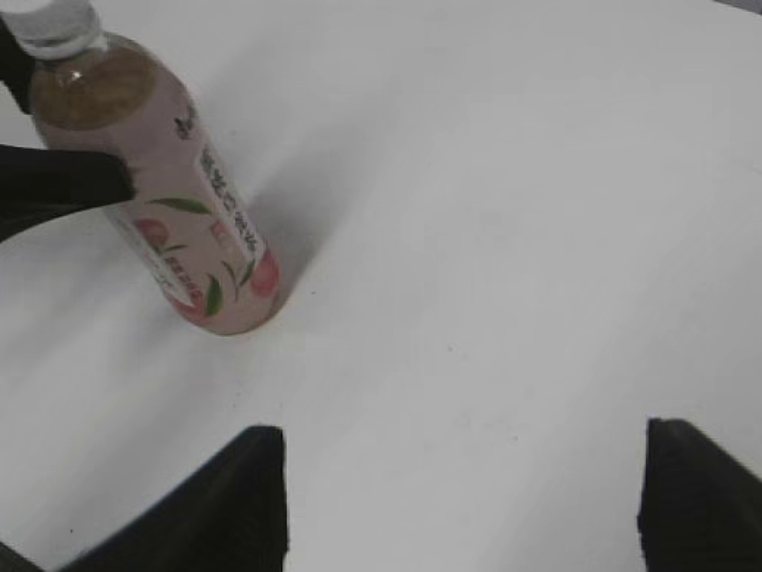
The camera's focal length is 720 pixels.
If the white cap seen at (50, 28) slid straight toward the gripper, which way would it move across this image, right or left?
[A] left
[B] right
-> B
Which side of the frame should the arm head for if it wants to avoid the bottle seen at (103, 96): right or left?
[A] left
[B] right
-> B
